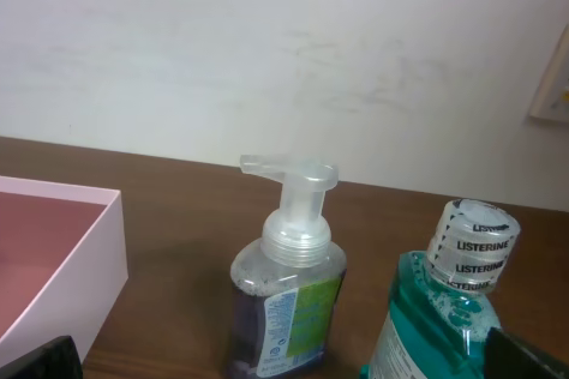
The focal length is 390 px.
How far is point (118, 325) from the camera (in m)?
0.31
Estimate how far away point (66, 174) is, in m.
0.53
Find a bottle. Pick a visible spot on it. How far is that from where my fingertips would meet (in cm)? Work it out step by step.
Where the fingertips would meet: pixel (265, 357), depth ≈ 9.5 cm
Bottle: pixel (287, 269), depth ≈ 23.2 cm
Ahead = object depth − fingertip depth = 23.2 − 9.5 = 13.7 cm
Right of the fingertips ≈ 1.3 cm
Down from the fingertips ≈ -0.2 cm
Distance = √(ahead² + right² + down²) = √(13.7² + 1.3² + (-0.2)²) = 13.8 cm
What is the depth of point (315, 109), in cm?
57.6
